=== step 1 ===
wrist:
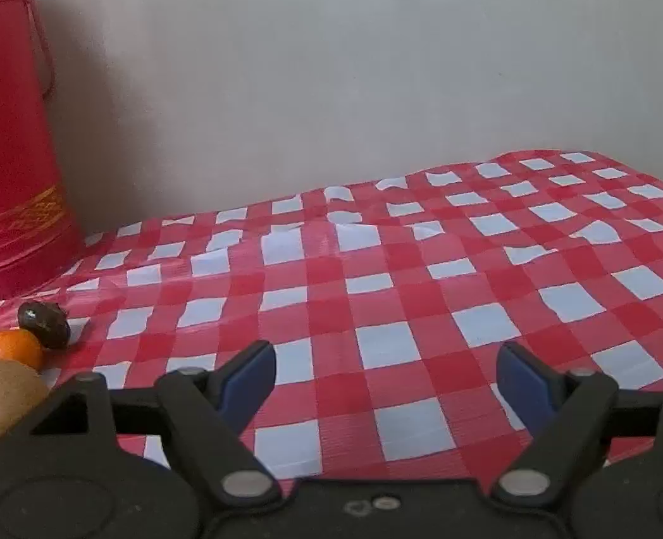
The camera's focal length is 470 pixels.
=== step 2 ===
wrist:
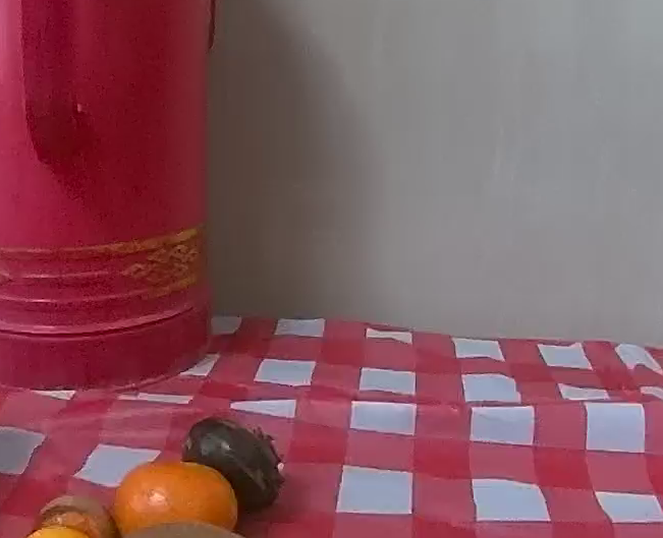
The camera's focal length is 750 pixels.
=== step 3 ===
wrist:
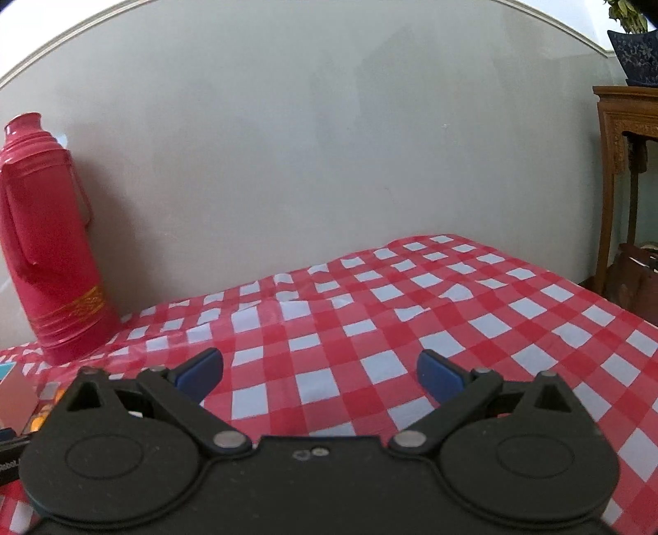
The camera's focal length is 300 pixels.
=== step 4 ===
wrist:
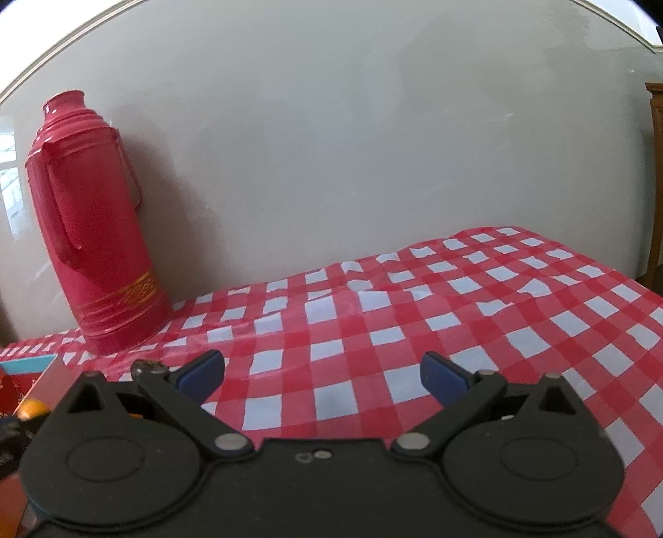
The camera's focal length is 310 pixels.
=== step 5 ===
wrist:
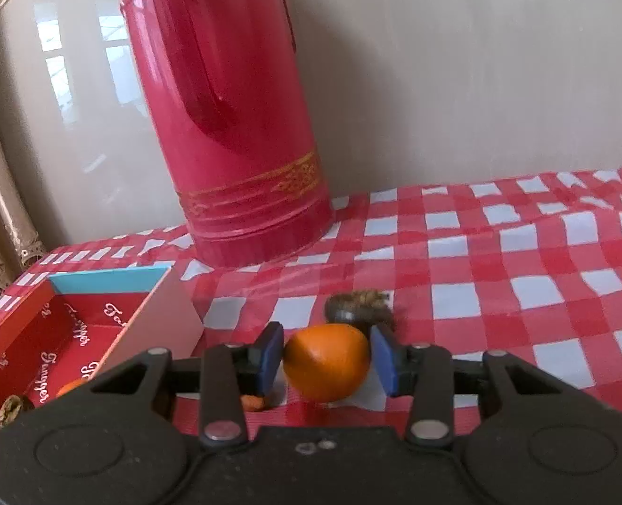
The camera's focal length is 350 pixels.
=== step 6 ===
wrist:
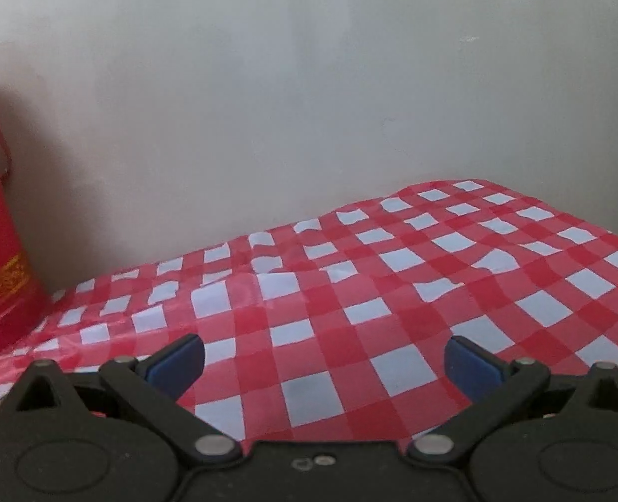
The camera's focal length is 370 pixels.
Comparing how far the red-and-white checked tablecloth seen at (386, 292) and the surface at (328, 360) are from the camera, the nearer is the surface at (328, 360).
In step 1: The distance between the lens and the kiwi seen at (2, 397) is 19.4 centimeters.
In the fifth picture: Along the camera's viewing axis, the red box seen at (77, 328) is 28.2 centimeters out.
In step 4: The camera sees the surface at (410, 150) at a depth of 43.1 centimeters.
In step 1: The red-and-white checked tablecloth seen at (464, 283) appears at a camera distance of 29.1 centimeters.
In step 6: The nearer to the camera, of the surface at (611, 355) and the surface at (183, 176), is the surface at (611, 355).
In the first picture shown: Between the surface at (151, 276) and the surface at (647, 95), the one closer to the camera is the surface at (151, 276).
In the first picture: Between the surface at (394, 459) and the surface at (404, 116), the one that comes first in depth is the surface at (394, 459).
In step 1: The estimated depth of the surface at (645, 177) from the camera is 39.5 centimeters.
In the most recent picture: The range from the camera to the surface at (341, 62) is 40.7 centimeters.
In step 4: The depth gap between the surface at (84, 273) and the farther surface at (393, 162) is 14.4 centimeters.
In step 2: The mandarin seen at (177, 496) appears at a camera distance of 23.6 centimeters.
